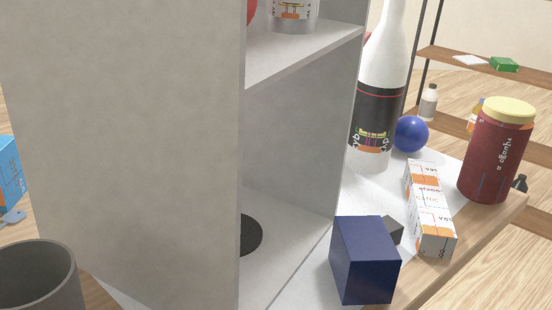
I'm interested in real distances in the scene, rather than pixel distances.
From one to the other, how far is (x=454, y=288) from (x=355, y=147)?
95.0 centimetres

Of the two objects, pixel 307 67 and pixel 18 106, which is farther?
pixel 307 67

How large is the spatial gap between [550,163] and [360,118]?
1249 millimetres

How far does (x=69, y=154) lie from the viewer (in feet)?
1.42

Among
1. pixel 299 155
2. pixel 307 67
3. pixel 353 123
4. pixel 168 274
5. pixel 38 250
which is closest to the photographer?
pixel 38 250

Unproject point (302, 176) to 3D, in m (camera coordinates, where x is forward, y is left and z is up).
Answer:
(0.610, -0.036, -0.030)

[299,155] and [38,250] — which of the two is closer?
[38,250]

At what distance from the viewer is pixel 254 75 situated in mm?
330

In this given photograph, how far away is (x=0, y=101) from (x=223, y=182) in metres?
2.56

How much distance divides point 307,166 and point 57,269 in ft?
1.05

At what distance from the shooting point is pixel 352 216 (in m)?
0.53

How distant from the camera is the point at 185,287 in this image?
0.42 metres

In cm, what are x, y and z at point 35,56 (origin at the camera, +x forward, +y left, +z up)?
(39.5, 21.1, 8.6)

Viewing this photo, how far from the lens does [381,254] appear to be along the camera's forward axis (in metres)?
0.47

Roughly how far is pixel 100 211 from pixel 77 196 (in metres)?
0.03

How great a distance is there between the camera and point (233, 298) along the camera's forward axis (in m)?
0.39

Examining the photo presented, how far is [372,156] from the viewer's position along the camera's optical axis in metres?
0.72

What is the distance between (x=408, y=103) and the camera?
9.116ft

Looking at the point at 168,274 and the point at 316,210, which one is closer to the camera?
the point at 168,274

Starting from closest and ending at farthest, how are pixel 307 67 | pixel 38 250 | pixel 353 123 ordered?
1. pixel 38 250
2. pixel 307 67
3. pixel 353 123

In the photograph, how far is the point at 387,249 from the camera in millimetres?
481

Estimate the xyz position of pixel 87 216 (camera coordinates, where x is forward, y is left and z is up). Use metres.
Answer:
(0.462, 0.193, -0.063)

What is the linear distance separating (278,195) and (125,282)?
24.6cm
